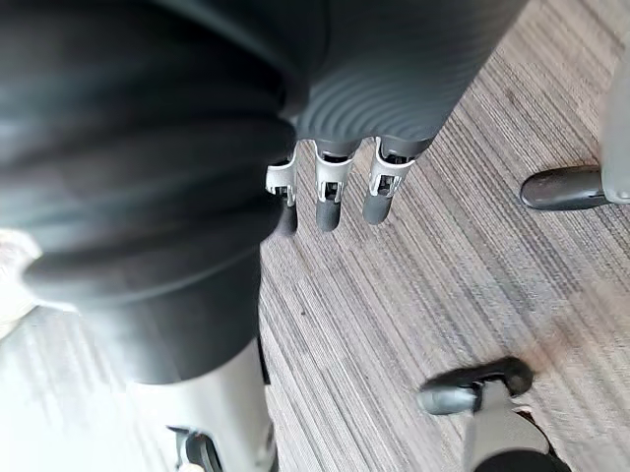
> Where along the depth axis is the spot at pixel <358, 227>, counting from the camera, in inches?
23.8 inches
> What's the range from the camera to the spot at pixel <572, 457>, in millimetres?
479 millimetres
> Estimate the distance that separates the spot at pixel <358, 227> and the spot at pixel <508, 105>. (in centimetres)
32.1 centimetres
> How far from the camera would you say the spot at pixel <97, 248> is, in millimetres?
49 millimetres
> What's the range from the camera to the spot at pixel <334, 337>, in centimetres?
64.0 centimetres
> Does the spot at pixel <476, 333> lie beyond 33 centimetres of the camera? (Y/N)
Y
